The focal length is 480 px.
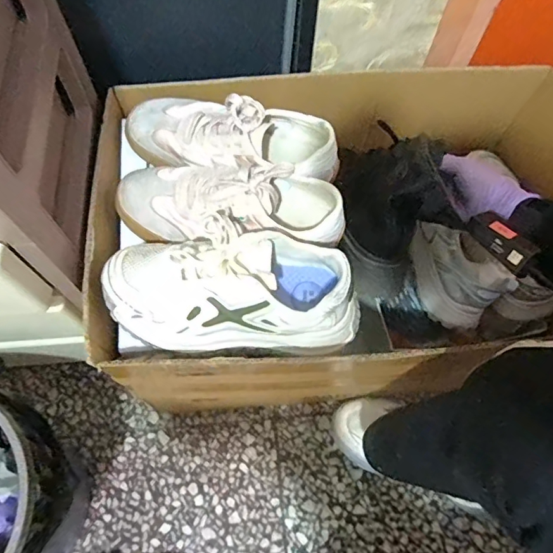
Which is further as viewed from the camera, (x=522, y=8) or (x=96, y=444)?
(x=522, y=8)

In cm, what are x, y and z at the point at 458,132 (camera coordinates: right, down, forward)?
(25.3, -20.1, 66.1)

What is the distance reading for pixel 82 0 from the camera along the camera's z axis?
1.692ft

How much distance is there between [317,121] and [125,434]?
1.721 ft

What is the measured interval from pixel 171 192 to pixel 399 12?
35.2 centimetres

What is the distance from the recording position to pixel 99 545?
667 mm

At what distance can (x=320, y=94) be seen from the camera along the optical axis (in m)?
0.607

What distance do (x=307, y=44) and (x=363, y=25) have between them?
0.071m

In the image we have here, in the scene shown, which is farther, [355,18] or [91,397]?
[91,397]

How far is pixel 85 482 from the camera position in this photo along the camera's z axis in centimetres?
69.1

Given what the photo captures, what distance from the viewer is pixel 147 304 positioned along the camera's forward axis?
454 mm

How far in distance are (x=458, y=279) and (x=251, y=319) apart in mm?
293

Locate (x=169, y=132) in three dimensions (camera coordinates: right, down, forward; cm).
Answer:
(-12.3, -16.6, 53.9)

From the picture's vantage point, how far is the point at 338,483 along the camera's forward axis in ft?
2.314

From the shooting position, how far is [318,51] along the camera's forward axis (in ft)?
1.975

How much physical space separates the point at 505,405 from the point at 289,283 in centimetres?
33.2

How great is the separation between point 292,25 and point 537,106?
332 mm

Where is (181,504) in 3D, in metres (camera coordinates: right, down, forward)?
(-0.133, 0.317, 0.689)

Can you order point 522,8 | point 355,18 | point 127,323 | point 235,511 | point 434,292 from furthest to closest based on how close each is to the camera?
1. point 522,8
2. point 235,511
3. point 434,292
4. point 355,18
5. point 127,323

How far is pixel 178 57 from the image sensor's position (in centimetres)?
58.3

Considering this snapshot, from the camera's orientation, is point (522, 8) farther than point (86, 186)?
Yes

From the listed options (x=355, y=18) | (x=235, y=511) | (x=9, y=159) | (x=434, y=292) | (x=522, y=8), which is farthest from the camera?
(x=522, y=8)

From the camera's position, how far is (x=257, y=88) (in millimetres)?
597
